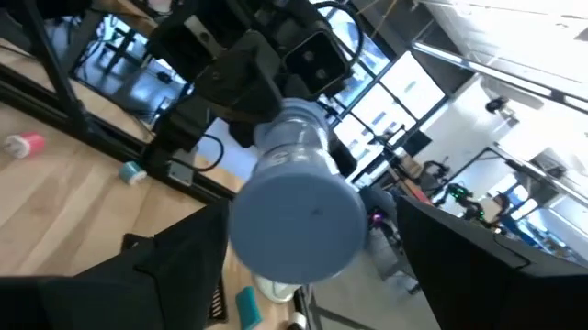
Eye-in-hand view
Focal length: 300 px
How far from the spot at pixel column 265, row 186 is the spot at pixel column 459, row 111? (Unit: meters) Number only.
Answer:
5.18
How far from the spot at pixel column 394, row 24 is the spot at pixel column 39, row 56? (Unit: meters) Number only.
Answer:
4.52
How far from the spot at pixel column 582, row 212 is the spot at pixel column 192, row 221? (Unit: meters) Number only.
Answer:
5.18
I'd like to know how much farther the spot at pixel column 394, row 24 is than the spot at pixel column 39, row 56 from where the camera is. (Unit: meters) Number only.
Answer:
3.73
Which is farther away in this picture, the spot at pixel column 192, row 221 or the spot at pixel column 582, row 212?
Answer:
spot at pixel column 582, row 212
How far into the scene is the spot at pixel column 265, row 186, counting from the camera? (Unit: meters) Number only.
Answer:
0.09
Find the depth of the spot at pixel column 446, row 119. (Unit: meters) Number only.
Answer:
4.55
